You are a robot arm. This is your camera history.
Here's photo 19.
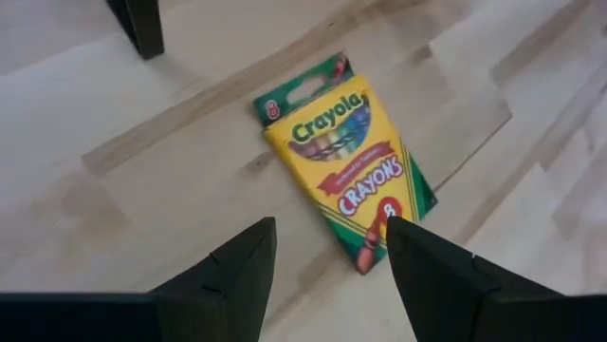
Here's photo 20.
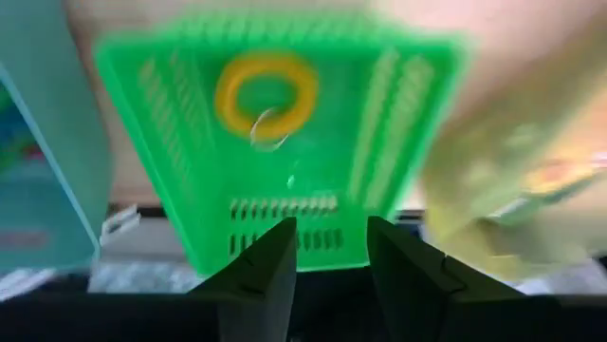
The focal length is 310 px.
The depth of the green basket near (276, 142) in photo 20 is 18.6 centimetres.
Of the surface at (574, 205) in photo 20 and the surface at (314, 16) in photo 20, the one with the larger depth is the surface at (574, 205) in photo 20.
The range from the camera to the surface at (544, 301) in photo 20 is 3.8 centimetres.
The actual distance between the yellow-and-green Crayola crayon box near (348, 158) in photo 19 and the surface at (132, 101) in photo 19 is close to 11.4 centimetres.
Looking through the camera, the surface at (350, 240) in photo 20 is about 20.2 centimetres away.
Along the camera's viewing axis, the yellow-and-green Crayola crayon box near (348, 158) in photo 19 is 17.6 centimetres out.
